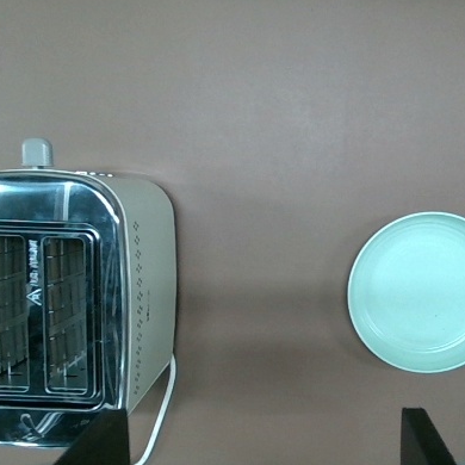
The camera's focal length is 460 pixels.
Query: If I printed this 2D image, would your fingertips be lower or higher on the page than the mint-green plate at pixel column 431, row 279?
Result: Lower
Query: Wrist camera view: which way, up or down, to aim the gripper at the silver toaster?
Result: Up
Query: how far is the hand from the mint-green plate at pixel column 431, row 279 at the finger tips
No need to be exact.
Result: 18 inches
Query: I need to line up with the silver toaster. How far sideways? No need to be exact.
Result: Left: 8 inches
